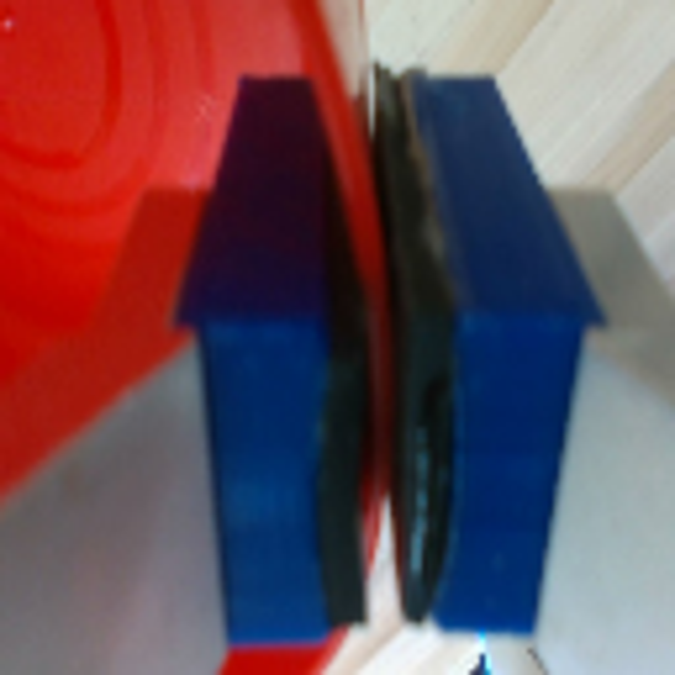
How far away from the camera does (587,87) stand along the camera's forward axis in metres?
0.375

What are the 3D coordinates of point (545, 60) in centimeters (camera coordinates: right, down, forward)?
(11.5, -11.5, 36.6)

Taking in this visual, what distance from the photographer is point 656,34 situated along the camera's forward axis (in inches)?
14.27

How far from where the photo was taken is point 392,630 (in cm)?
55.3

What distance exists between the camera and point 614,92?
37.7 centimetres

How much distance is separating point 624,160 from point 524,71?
81 millimetres

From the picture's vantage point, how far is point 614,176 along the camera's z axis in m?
0.400

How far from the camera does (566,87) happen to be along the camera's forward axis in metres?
0.374

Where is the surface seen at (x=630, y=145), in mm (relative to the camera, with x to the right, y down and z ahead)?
(174, -85, 392)

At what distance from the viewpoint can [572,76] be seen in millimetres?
371

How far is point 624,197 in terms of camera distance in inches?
15.97

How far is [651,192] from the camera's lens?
16.00 inches

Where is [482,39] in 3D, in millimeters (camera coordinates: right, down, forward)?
(79, -122, 360)
